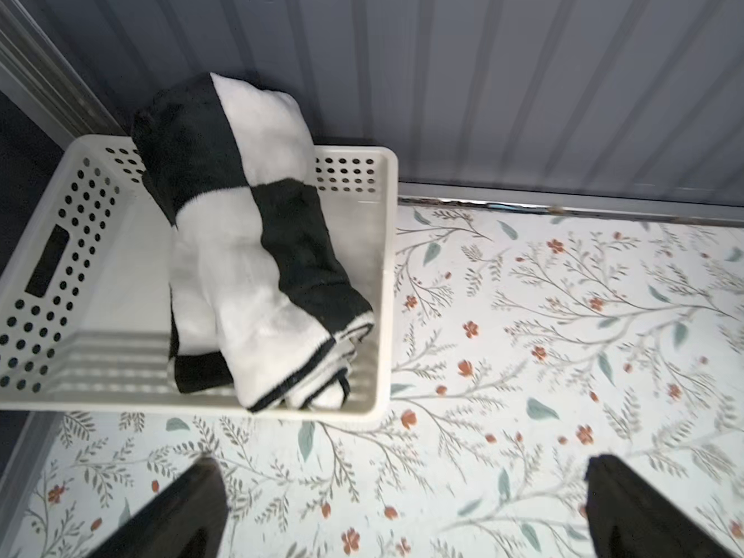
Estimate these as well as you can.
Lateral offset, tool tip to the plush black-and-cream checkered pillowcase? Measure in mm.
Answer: The left/right displacement of the plush black-and-cream checkered pillowcase relative to the tool tip is 114mm left.
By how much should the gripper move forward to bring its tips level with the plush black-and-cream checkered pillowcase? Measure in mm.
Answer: Measured along the approach axis, the fingertips are short of the plush black-and-cream checkered pillowcase by 183mm.
